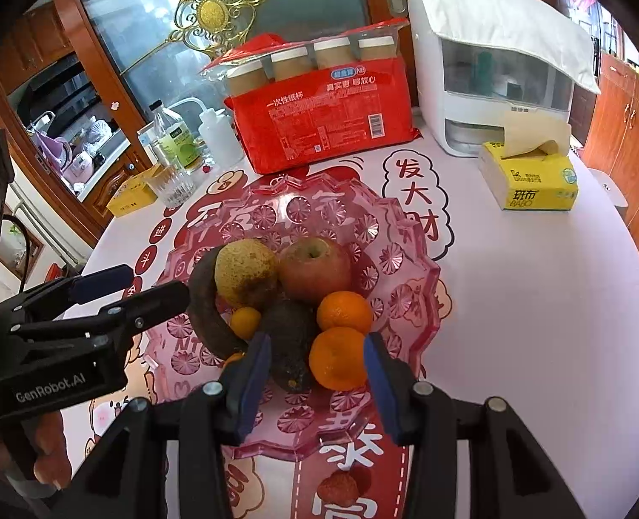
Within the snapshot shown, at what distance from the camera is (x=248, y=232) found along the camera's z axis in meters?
0.297

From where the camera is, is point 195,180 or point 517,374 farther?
point 195,180

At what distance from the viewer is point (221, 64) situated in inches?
11.18

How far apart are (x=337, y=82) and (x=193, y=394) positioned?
38.7cm

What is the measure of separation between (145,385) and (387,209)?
35.0cm

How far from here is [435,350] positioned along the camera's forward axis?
8.15 inches

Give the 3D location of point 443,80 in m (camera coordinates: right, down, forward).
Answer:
(0.162, -0.236, 0.252)

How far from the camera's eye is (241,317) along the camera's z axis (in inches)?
8.71

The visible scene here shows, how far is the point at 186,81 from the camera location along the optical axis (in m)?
0.448

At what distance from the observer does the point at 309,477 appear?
164 millimetres

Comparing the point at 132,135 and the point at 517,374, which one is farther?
the point at 132,135

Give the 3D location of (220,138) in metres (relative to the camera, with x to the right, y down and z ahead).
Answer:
(-0.193, -0.240, 0.446)

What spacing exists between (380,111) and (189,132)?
1.369ft

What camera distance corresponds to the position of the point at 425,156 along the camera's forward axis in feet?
1.202

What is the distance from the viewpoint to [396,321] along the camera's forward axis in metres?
0.188

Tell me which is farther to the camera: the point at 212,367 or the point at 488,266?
the point at 488,266

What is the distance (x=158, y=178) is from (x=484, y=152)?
1.788ft
